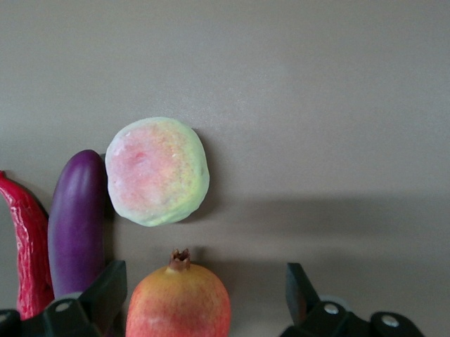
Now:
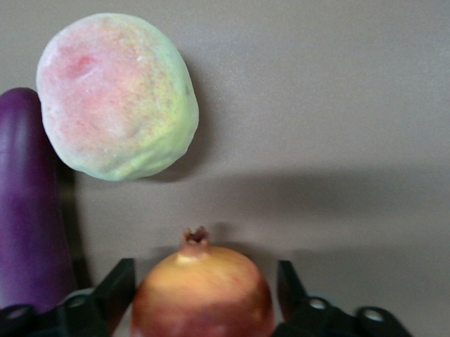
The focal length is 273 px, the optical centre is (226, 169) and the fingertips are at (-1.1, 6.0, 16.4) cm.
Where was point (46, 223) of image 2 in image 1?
[94, 247]
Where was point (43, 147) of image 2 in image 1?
[98, 193]
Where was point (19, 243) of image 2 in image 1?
[76, 261]
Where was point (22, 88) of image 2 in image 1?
[90, 150]
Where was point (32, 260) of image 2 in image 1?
[83, 273]
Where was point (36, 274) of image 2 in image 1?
[84, 282]
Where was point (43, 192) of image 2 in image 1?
[94, 224]
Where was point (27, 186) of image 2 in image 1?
[85, 220]
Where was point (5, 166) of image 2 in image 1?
[72, 207]
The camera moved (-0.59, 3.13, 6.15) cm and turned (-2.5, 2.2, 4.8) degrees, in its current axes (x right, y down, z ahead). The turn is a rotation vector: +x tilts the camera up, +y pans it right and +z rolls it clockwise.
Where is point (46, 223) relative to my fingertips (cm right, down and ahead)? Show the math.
Match in image 1: (94, 247)
Lens distortion: small
Corrected for the turn = (94, 247) rotated by (2.5, -2.2, -4.8) degrees = (89, 247)
Parallax in x = 89 − 46 = 43 px
Pixels from centre = 89 − 226 = -137 px
Depth = (focal length × move right − pixels from centre × move ahead) ÷ parallax = (273 × (-0.59) − (-137) × 6.15) ÷ 43 = (-161.07 − (-842.55)) ÷ 43 = 681.48 ÷ 43 = 15.8 cm
Right of the camera ≈ -10.6 cm
Down from the camera ≈ 3.2 cm
Offset = (right, down, depth) − fingertips = (-10.6, 3.2, 15.8) − (-1.1, 6.0, 16.4) = (-9.5, -2.8, -0.6) cm
Between the fingers? no
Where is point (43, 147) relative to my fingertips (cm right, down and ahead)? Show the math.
Match in image 1: (98, 193)
Lens distortion: small
Corrected for the turn = (98, 193) rotated by (2.5, -2.2, -4.8) degrees = (88, 193)
Parallax in y = 193 − 147 = 46 px
Pixels from centre = 193 − 169 = 24 px
Depth = (focal length × move down − pixels from centre × move ahead) ÷ parallax = (273 × 3.13 − 24 × 6.15) ÷ 46 = (854.49 − 147.6) ÷ 46 = 706.89 ÷ 46 = 15.4 cm
Right of the camera = (x − centre x) × depth ÷ focal length = (43 − 226) × 15.4 ÷ 273 = -10.3 cm
Down from the camera = (y − centre y) × depth ÷ focal length = (147 − 169) × 15.4 ÷ 273 = -1.2 cm
Offset = (right, down, depth) − fingertips = (-10.3, -1.2, 15.4) − (-1.1, 6.0, 16.4) = (-9.2, -7.2, -1.0) cm
Between the fingers? no
